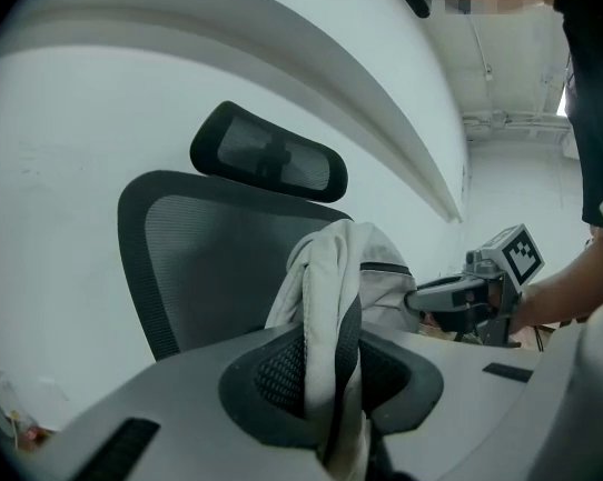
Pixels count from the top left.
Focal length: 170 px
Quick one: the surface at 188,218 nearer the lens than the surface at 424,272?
Yep
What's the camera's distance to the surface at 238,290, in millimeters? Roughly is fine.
Roughly 302 mm
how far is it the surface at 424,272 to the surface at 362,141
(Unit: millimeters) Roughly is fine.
Roughly 1354 mm
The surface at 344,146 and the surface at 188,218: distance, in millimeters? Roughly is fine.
Roughly 538 mm
